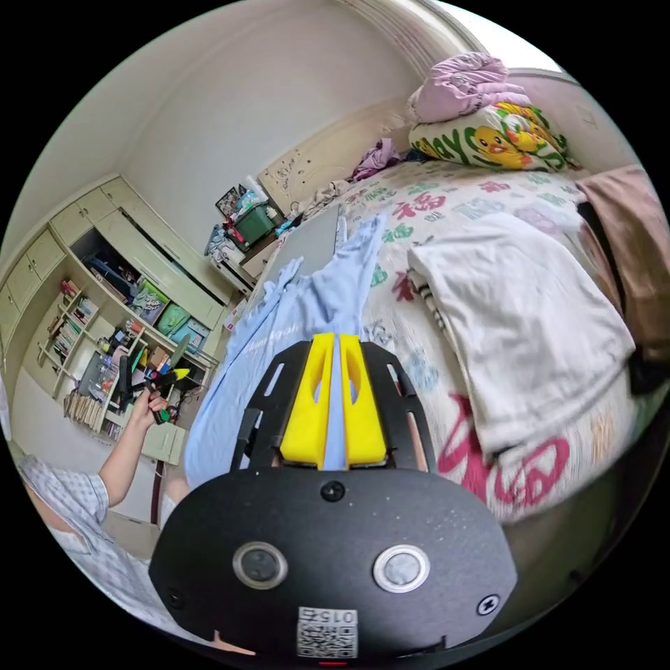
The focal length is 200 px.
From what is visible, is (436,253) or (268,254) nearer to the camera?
(436,253)

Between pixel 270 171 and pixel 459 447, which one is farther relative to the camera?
pixel 270 171

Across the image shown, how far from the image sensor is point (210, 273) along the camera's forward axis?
7.764ft

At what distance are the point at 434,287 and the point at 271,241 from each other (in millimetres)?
1802

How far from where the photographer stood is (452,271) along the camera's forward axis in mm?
306

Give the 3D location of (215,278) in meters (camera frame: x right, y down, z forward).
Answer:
(-1.734, -0.879, 2.432)

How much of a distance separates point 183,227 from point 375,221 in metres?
2.779

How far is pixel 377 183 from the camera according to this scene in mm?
1094

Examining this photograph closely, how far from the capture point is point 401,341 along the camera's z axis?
351mm

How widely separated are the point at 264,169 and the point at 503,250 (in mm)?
2337

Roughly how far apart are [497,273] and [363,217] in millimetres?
750

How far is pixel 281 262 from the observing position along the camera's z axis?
3.375 ft

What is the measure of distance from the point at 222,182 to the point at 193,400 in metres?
2.565

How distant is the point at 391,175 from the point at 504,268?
1.355 m

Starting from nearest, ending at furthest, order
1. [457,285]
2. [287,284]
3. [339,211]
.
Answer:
[457,285]
[287,284]
[339,211]

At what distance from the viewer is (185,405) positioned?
1971mm

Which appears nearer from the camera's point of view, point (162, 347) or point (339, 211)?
point (339, 211)

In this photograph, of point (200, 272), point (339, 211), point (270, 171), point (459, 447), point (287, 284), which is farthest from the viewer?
point (200, 272)

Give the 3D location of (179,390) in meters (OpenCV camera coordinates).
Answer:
(-2.094, 0.661, 2.079)

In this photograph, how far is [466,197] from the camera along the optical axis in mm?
491

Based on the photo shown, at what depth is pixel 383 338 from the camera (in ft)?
1.246

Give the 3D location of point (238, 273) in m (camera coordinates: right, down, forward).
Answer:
(-1.115, -0.753, 2.004)

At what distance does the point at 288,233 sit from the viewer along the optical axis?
1457mm
